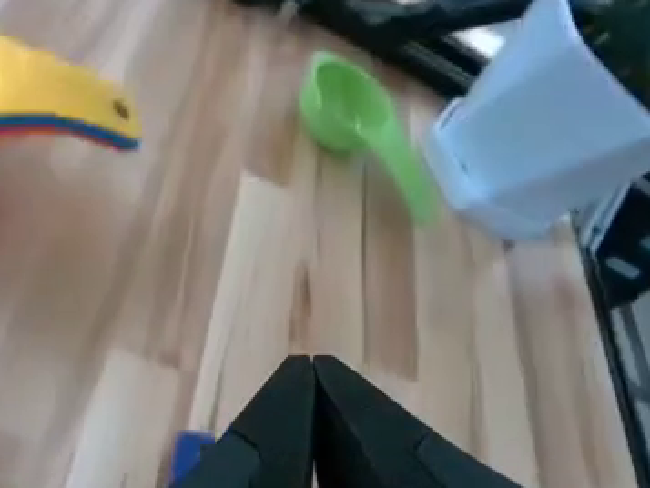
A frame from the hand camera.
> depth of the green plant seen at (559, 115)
40.2 centimetres.
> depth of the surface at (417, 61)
54.5 centimetres.
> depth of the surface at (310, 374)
9.5 centimetres.
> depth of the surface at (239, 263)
32.7 centimetres.
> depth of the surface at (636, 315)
242.7 centimetres.
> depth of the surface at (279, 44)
47.1 centimetres.
